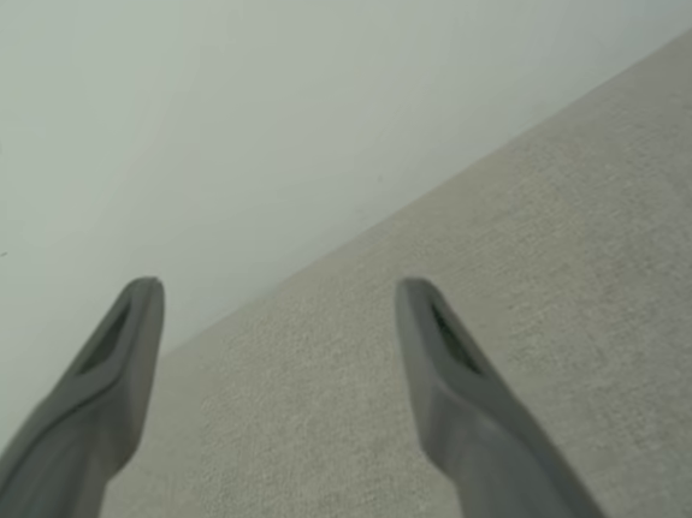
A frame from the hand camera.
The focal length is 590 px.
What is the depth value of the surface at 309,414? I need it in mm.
333mm

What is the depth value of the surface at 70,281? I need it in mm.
703mm

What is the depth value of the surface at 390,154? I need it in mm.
624mm

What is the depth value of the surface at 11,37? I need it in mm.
553mm

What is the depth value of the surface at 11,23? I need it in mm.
546mm

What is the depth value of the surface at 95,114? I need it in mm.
595mm

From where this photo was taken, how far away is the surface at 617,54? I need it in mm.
576mm

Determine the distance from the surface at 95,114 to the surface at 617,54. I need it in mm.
517mm

